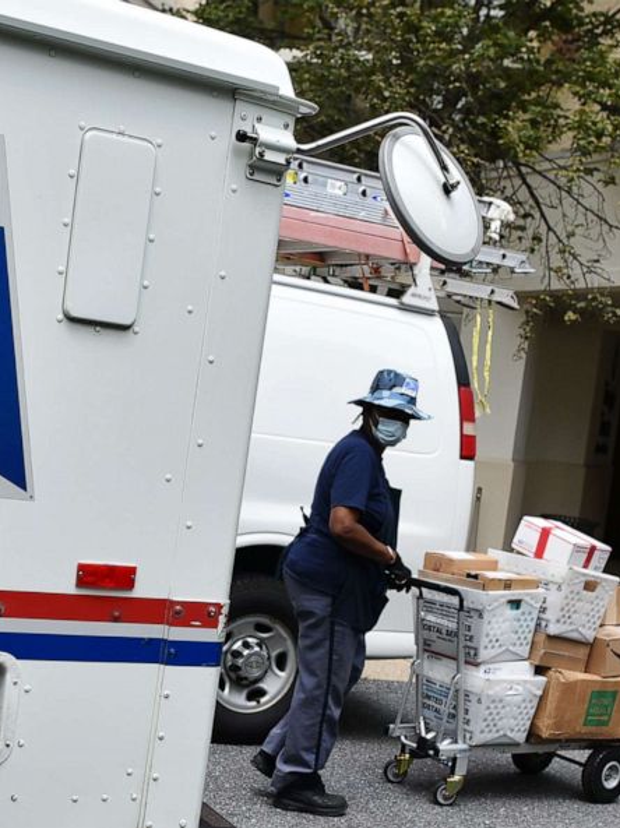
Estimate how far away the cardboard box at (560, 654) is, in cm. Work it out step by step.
Opposite edges: (530, 647), (588, 659)
Actual span ≈ 28.8 cm
Span in pixels = √((588 - 530)² + (659 - 647)²) = 59 px
Focal length ≈ 1360 px
Distance = focal length · actual span / span in pixels = 1360 · 28.8 / 59 = 663.9 cm
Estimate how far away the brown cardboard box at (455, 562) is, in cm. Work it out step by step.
Opposite edges: (423, 562), (498, 564)
Actual span ≈ 36.5 cm
Span in pixels = √((498 - 423)² + (564 - 562)²) = 75 px
Distance = focal length · actual span / span in pixels = 1360 · 36.5 / 75 = 661.9 cm
